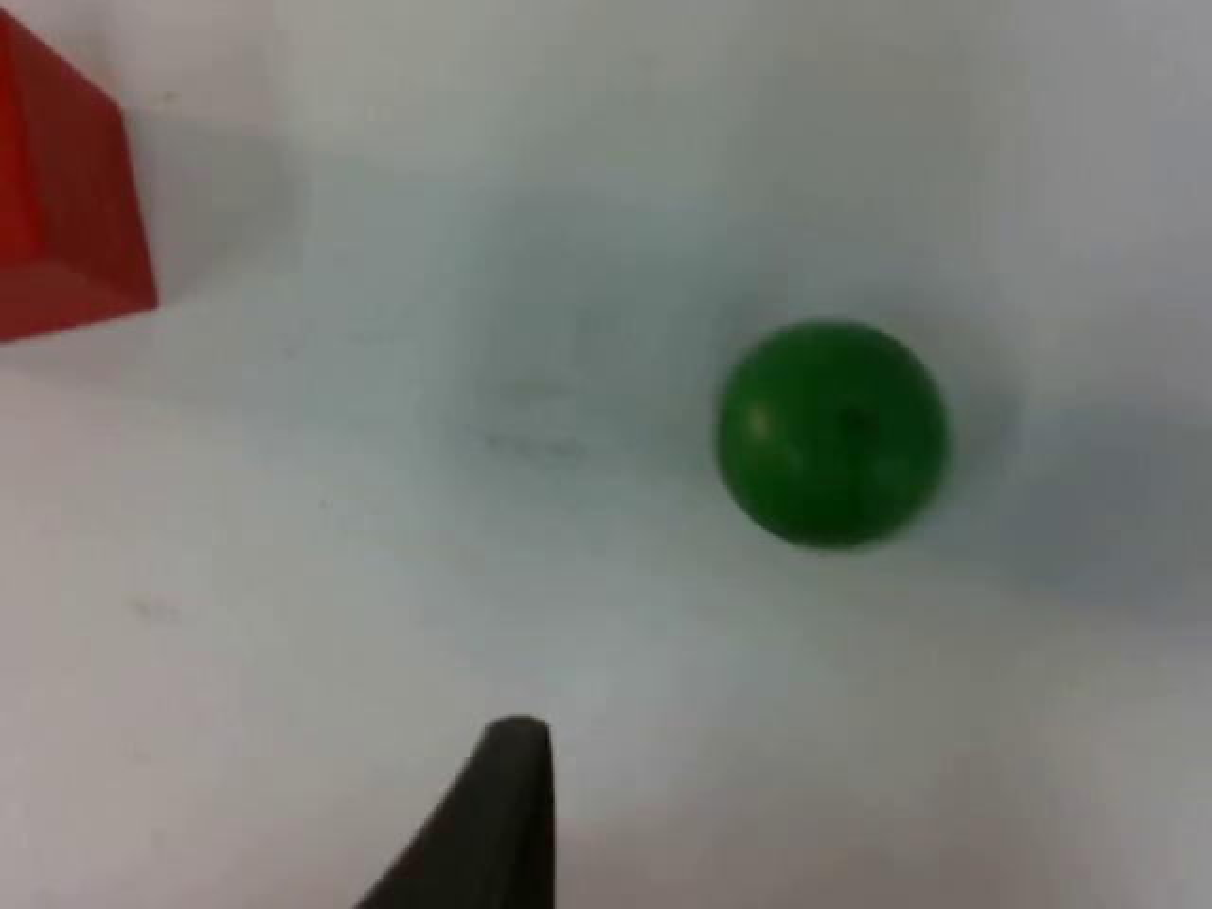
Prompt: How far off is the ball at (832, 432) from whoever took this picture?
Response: 21.2cm

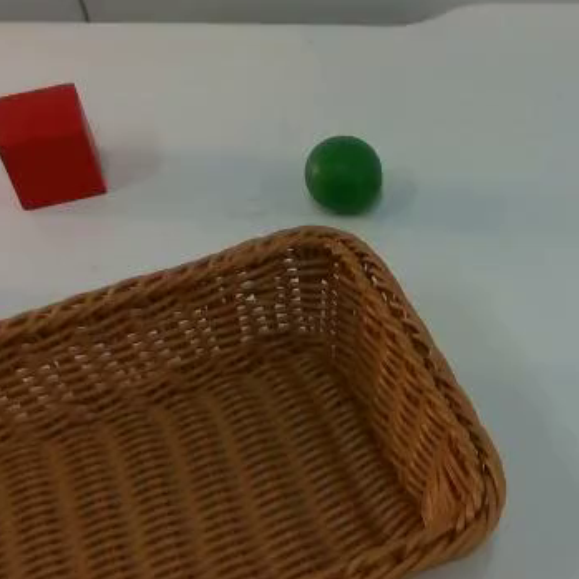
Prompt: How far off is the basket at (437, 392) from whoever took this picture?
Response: 42.0cm

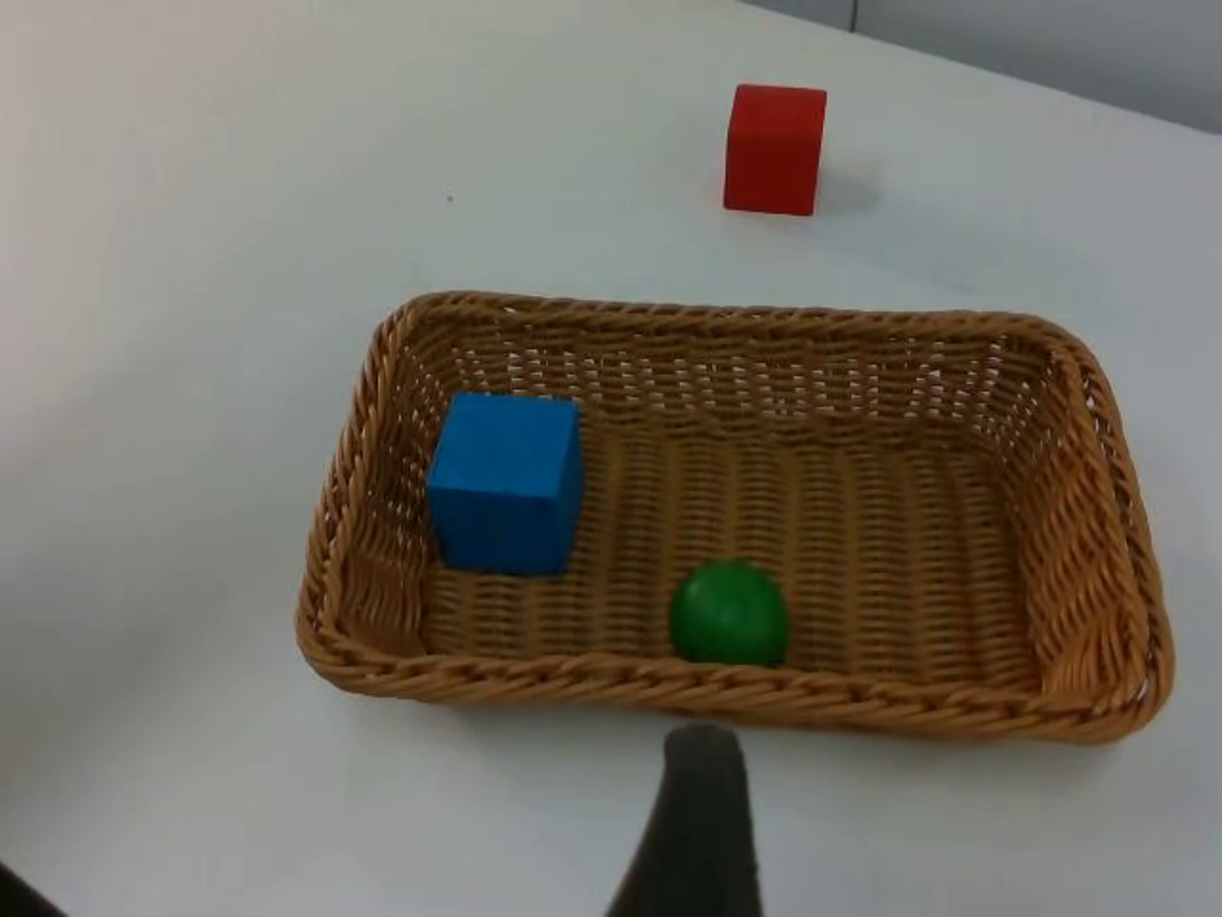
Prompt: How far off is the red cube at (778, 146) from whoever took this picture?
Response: 61.2cm

